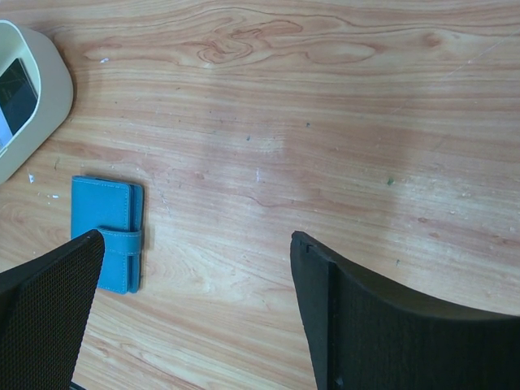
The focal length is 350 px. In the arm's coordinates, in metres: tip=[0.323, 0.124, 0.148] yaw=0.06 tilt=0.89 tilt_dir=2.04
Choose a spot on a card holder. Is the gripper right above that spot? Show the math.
Card holder: at (106, 203)
Where the gripper would land: (278, 207)
Gap right in the picture ≈ -0.155 m
Gap up in the picture ≈ -0.003 m
Picture right, in the arm's axes = (cos(yaw), sin(yaw)) = (cos(0.06), sin(0.06)) = (0.998, 0.060)
Picture up, in the arm's axes = (-sin(yaw), cos(yaw)) = (-0.060, 0.998)
Move = gap right · picture right + gap up · picture up = -0.155 · (0.998, 0.060) + (-0.003) · (-0.060, 0.998) = (-0.155, -0.012) m
Target = tip + move = (0.323, 0.124) + (-0.155, -0.012) = (0.168, 0.112) m
Distance to move = √((-0.155)² + (-0.012)²) = 0.155 m
Lined up (within 0.02 m)? 0.155 ≥ 0.02, so no
